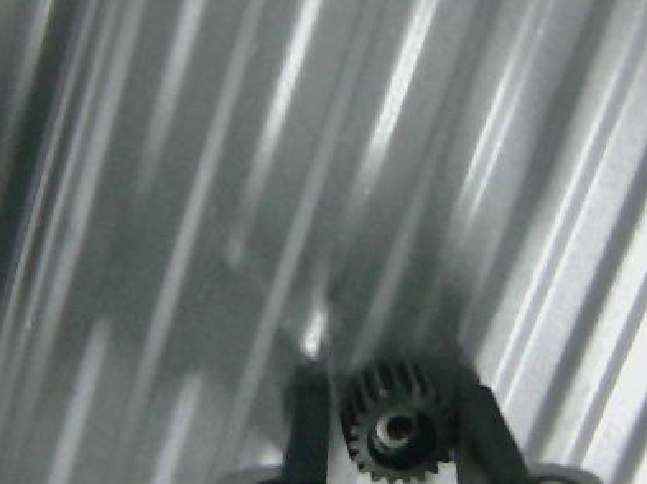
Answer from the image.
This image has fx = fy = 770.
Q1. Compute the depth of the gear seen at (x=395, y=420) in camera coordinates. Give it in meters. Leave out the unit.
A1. 0.15

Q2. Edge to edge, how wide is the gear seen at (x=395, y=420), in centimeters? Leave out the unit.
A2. 2

